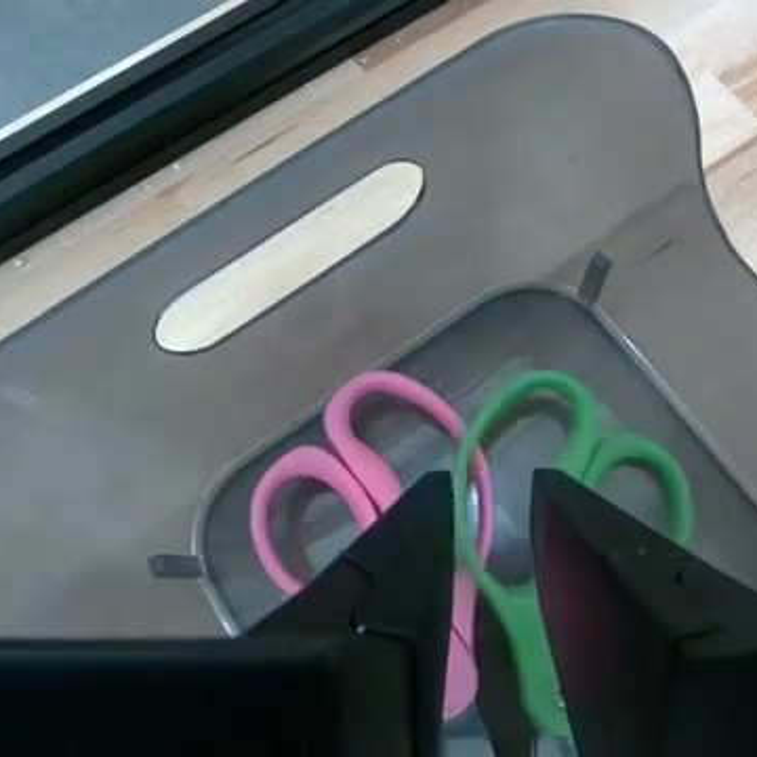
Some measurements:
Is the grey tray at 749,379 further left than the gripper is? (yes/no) No.
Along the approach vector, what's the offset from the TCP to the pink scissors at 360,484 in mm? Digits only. 48
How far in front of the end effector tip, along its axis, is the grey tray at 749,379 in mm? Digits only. 73
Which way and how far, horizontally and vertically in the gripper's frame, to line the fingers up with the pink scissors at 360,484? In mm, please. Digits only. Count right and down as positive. [-29, 22]
